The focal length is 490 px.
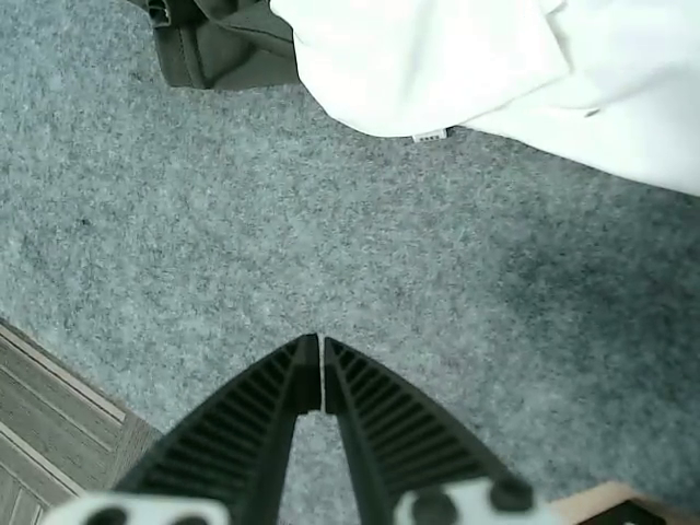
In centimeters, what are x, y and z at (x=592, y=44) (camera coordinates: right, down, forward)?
(7.8, -7.0, 15.8)

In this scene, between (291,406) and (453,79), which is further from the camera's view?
(453,79)

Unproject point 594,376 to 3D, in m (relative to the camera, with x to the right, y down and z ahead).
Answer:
(0.089, 0.041, 0.178)

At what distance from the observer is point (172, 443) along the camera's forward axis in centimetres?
9.0

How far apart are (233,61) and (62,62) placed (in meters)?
0.117

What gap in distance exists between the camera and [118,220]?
25.6 centimetres

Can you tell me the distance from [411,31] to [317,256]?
3.81 inches

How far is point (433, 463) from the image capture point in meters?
0.084

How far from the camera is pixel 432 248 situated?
19.9 cm

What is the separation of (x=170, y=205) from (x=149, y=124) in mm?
42

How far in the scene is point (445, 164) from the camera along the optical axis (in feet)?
0.645

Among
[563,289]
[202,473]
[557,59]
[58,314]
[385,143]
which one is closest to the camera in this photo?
[202,473]

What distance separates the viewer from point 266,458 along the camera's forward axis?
0.087m

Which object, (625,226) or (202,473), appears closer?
(202,473)

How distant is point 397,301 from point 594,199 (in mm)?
83

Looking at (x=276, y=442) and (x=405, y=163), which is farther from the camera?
(x=405, y=163)

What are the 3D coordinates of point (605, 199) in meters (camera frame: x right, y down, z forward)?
(0.092, -0.023, 0.177)

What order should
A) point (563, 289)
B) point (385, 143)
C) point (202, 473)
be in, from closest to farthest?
point (202, 473)
point (563, 289)
point (385, 143)

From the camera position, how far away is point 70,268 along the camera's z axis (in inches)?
10.54

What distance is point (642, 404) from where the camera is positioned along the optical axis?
0.173 metres

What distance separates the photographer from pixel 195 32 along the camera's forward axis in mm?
209

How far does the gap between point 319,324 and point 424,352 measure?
0.156 ft

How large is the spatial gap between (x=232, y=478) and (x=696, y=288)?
0.538ft
